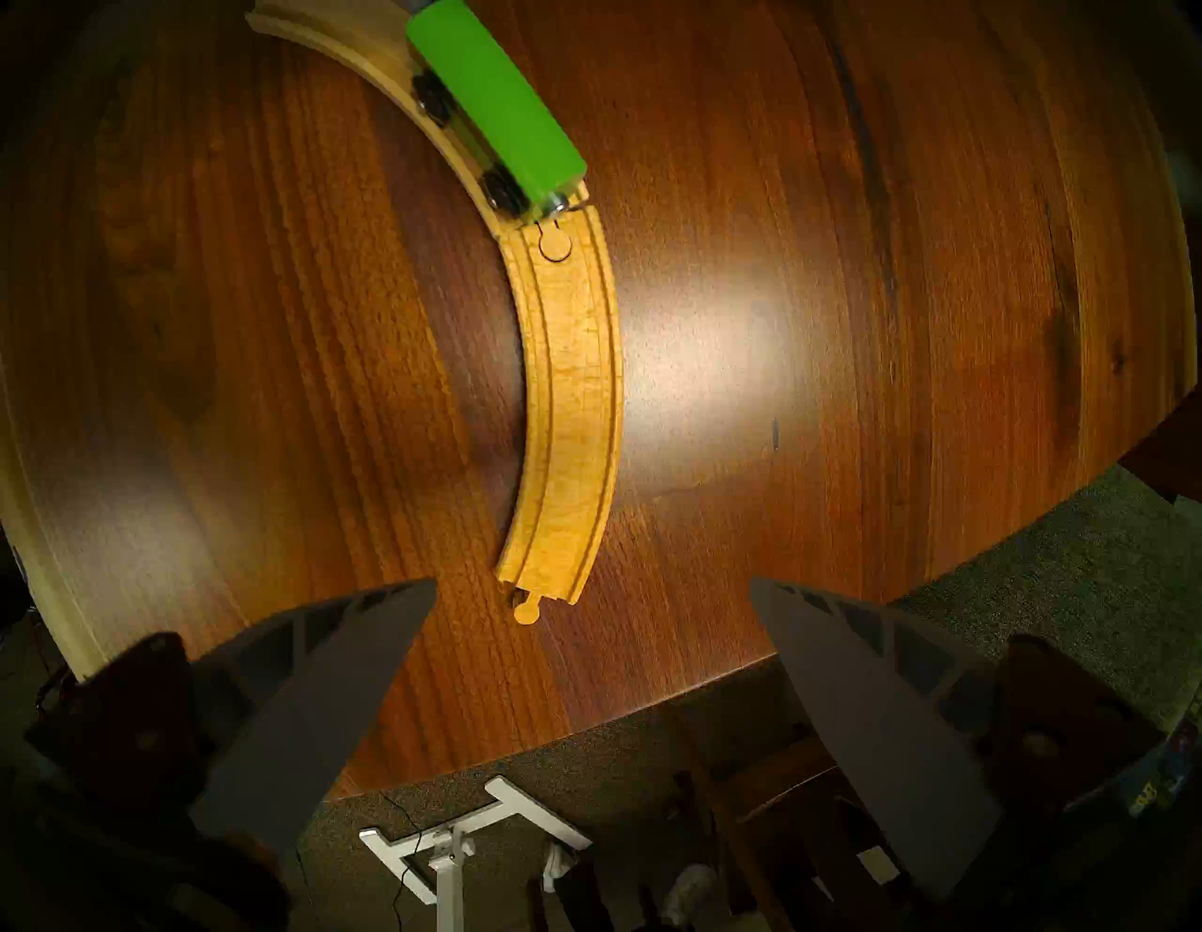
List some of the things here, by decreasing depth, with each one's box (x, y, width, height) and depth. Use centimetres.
1. white metal stand: [360, 777, 231, 155]; 110.3 cm
2. wooden train track: [247, 0, 376, 624]; 17.2 cm
3. green toy train car: [407, 0, 179, 219]; 13.0 cm

